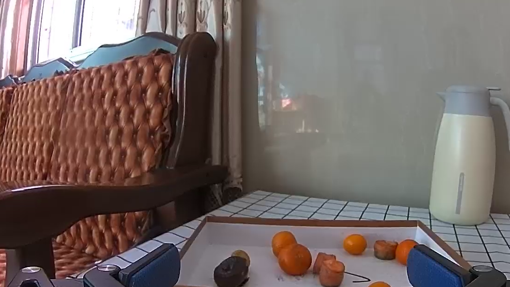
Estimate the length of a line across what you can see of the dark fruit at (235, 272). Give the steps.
Actual span ≈ 4.1 cm
Opposite edges: (213, 272), (248, 272)
Span in the image = 248 - 213 = 35 px
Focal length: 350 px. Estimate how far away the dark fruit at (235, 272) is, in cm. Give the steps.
Depth = focal length · actual span / span in the image = 350 · 4.1 / 35 = 41.0 cm
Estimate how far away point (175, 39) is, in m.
0.85
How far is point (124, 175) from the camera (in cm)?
76.3
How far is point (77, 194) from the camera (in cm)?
43.3
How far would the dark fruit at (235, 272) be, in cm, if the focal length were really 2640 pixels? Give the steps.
Depth = focal length · actual span / span in the image = 2640 · 4.1 / 35 = 309.3 cm
